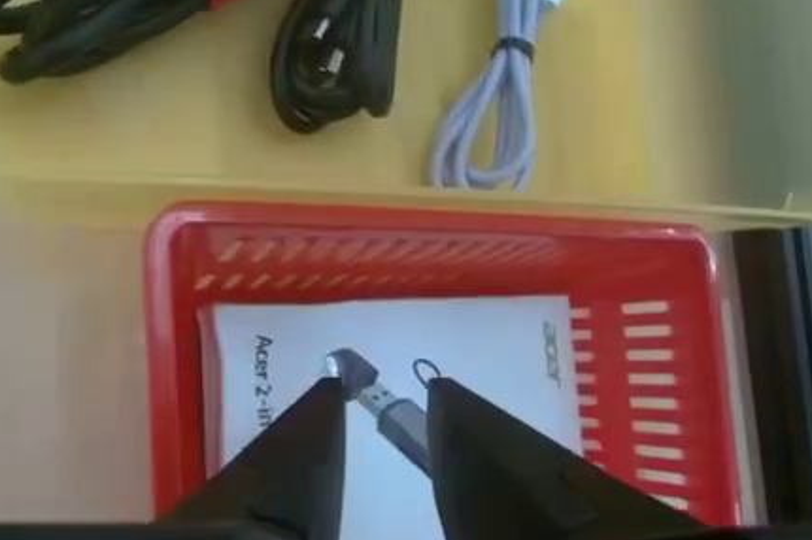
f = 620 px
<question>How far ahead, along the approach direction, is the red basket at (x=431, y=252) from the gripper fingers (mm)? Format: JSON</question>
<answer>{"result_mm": 38}</answer>
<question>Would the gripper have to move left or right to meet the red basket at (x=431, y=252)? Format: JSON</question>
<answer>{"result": "right"}</answer>
